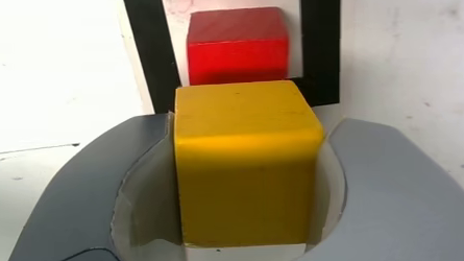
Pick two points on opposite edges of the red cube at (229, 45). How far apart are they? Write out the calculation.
True size: about 3.9 cm
Edge pixels: (186, 48), (288, 42)
Size in pixels = sqrt((288 - 186)^2 + (48 - 42)^2) = 102 px
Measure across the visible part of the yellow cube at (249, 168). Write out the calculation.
True size: about 5.1 cm
Edge pixels: (245, 83), (253, 244)
Size in pixels = sqrt((253 - 245)^2 + (244 - 83)^2) = 161 px
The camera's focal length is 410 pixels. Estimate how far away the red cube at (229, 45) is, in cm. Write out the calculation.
Depth = focal length * true size / size in pixels = 410 * 3.9 / 102 = 15.7 cm
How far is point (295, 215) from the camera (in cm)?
11.2
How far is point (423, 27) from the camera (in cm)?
18.5
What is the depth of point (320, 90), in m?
0.208
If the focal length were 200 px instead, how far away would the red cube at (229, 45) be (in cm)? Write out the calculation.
Depth = focal length * true size / size in pixels = 200 * 3.9 / 102 = 7.6 cm
